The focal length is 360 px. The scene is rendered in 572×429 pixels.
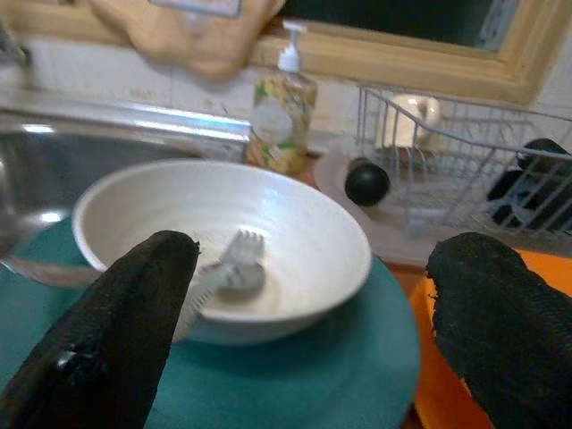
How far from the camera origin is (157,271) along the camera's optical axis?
0.08 meters

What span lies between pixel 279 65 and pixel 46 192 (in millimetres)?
398

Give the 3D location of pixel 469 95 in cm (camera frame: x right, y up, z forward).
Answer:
(29.9, 18.9, 57.8)

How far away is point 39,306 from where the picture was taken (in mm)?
189

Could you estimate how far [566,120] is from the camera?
1.842 feet

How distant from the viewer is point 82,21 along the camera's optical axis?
553 millimetres

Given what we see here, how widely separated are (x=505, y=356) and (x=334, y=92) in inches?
21.75

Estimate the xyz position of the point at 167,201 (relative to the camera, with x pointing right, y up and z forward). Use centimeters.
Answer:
(-8.3, 0.7, 25.6)

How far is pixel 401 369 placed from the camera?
0.18m

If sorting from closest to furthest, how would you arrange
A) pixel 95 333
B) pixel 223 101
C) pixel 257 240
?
pixel 95 333 < pixel 257 240 < pixel 223 101

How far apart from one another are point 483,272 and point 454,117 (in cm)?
58.2

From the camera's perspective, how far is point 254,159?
503 mm

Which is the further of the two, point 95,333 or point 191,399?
point 191,399

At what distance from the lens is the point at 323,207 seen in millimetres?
259

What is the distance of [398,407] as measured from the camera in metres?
0.17

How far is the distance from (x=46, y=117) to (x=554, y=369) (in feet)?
2.22

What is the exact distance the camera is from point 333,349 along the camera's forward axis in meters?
0.21

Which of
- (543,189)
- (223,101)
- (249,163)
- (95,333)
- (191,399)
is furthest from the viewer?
(223,101)

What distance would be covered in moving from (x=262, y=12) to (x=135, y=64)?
0.713 feet

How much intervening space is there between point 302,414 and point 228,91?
1.685 ft

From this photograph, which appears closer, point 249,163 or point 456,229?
point 456,229

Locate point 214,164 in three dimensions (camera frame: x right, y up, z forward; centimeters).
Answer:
(-5.3, 3.6, 27.3)
